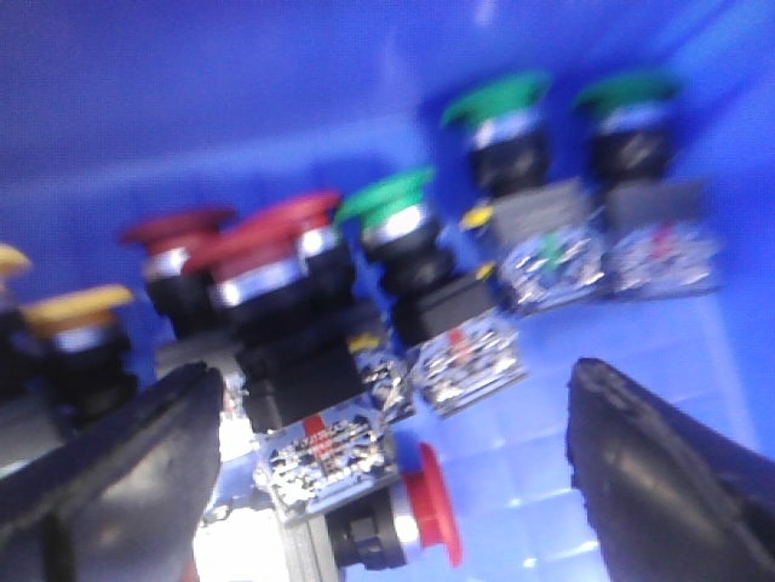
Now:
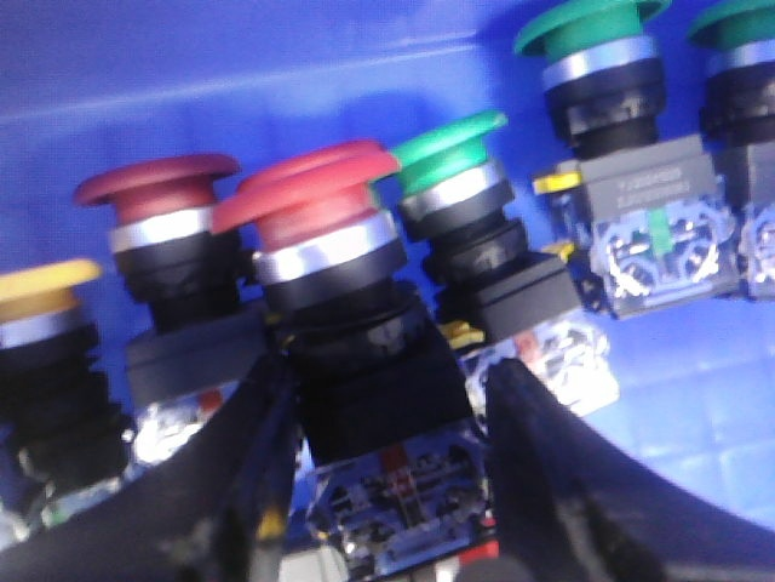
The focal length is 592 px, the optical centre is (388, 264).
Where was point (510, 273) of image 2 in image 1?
[439, 287]
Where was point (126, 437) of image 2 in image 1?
hidden
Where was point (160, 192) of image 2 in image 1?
[180, 234]
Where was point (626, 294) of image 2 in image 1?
[529, 299]
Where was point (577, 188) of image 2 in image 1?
[490, 222]
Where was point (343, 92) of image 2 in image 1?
[315, 156]
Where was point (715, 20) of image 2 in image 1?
[588, 99]
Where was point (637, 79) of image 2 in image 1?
[527, 142]
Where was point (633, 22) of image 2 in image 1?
[525, 106]
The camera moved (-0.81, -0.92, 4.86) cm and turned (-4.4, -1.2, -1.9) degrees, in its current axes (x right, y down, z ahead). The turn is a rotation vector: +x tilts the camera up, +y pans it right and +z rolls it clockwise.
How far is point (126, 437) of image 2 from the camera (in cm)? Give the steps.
In image 1: hidden, so can't triangulate
Depth ≈ 14.2 cm
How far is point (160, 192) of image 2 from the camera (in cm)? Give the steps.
In image 1: (180, 234)
Lens distortion: small
With the camera's turn undone = (180, 234) rotated by (4.4, 1.2, 1.9) degrees = (194, 182)
Disparity in x = 194 − 160 = 34 px
Pixels from centre = 194 − 388 = -194 px
Depth = (focal length × move right − pixels from centre × move ahead) ÷ disparity = (592 × (-0.81) − (-194) × 4.86) ÷ 34 = (-479.52 − (-942.84)) ÷ 34 = 463.32 ÷ 34 = 13.6 cm
